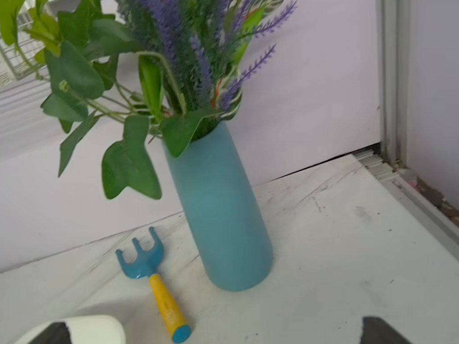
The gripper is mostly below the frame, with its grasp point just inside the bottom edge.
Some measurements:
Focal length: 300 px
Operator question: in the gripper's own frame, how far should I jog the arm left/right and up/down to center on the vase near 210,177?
Left by 0.5 cm, then down by 6.2 cm.
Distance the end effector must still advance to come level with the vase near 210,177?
21.2 cm.
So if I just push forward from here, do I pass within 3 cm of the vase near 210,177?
No.
